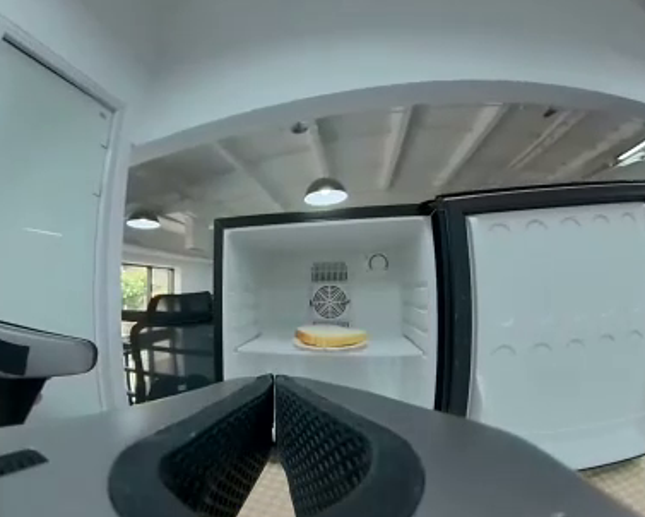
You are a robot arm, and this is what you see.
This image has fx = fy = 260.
Work out which of the sandwich at (329, 336) and point (206, 113) is closer to the camera.

sandwich at (329, 336)

Is it point (334, 267) or point (166, 173) that's closer to the camera?

point (334, 267)

Can you tell me whether point (163, 300) or point (264, 45) is closer to the camera?

point (163, 300)

At what distance from the camera does point (224, 19) appear? Give it in cm. Digits only.

148

What depth does the camera see point (69, 211) at? Give it in cm. Digits only.

99

Distance, the sandwich at (329, 336) to point (163, 300)? Give it in cm. Digits only.

105

dist point (166, 173) to point (334, 267)? Give it in cm. Digits only.

386

How far is point (69, 211) to point (264, 45)? Give it in cm. Digits only.

163

